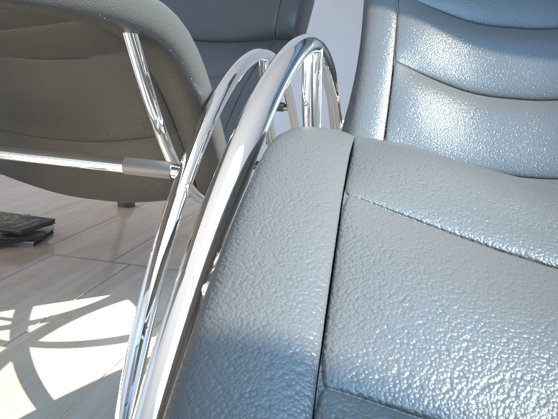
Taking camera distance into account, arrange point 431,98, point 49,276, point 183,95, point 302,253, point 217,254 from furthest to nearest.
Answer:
point 49,276, point 431,98, point 183,95, point 217,254, point 302,253

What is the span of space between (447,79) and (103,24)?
75 centimetres

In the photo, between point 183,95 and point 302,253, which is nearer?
point 302,253

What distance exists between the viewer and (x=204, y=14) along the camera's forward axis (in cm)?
227

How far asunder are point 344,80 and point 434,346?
3.78 metres

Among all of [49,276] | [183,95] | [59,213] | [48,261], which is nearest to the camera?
[183,95]

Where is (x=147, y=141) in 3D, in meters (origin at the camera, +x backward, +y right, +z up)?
(-1.40, -0.29, 0.15)

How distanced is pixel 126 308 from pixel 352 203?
1.26 meters

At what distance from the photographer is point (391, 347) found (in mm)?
348

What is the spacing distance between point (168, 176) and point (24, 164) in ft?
1.97

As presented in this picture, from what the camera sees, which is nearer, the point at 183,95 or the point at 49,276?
the point at 183,95

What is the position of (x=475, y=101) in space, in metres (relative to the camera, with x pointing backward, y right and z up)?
(-1.32, 0.42, 0.23)

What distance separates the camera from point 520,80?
1335 millimetres

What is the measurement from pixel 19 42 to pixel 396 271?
85 cm

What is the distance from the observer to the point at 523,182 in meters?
0.59

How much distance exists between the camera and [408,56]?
1.35 metres

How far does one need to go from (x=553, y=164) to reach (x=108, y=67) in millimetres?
874

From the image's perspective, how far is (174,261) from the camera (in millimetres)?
2039

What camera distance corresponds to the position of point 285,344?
1.11 feet

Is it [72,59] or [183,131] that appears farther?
[183,131]

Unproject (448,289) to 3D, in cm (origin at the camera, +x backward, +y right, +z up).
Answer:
(-39, 10, -5)

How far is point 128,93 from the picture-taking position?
1.24 metres

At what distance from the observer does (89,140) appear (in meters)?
1.40
